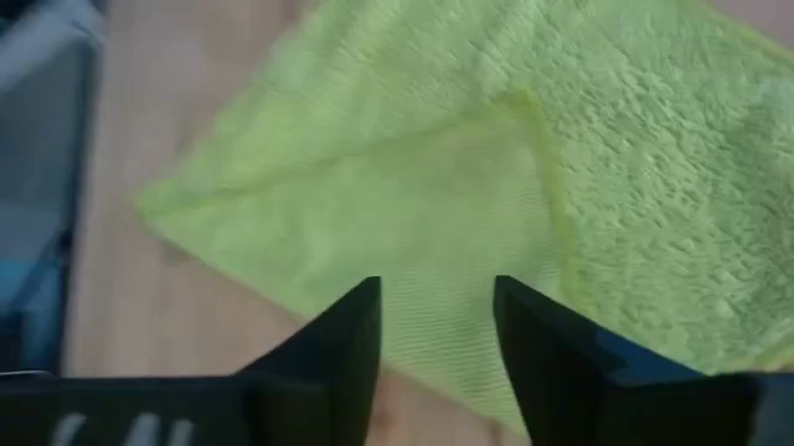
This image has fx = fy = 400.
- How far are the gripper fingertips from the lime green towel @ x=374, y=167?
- 111 millimeters
